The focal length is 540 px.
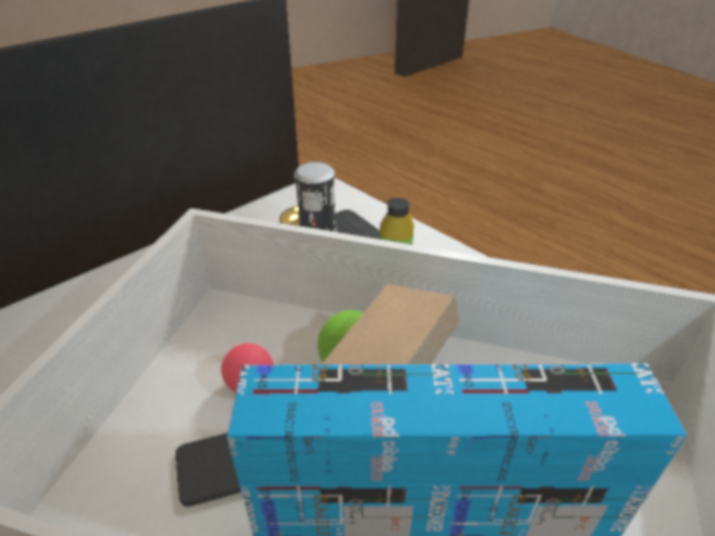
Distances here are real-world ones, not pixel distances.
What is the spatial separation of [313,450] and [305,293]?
371 mm

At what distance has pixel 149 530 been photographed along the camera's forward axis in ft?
1.54

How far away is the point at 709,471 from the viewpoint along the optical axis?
47.9cm

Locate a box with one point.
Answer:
[447,464]

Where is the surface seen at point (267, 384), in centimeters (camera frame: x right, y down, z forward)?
(-6.0, 7.7, 35.6)

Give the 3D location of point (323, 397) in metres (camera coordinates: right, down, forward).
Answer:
(-0.022, 0.084, 0.347)

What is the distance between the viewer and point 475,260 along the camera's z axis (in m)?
0.59

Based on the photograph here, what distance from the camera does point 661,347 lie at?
1.924 ft

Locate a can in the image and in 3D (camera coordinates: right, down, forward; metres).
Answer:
(316, 196), at (-0.054, -0.094, 0.725)

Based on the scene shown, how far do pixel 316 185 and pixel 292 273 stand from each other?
0.12m

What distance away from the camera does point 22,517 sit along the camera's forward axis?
35.8cm

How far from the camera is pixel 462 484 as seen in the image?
0.36 meters

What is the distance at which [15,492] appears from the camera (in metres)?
0.46

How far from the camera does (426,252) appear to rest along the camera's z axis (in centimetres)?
60.5
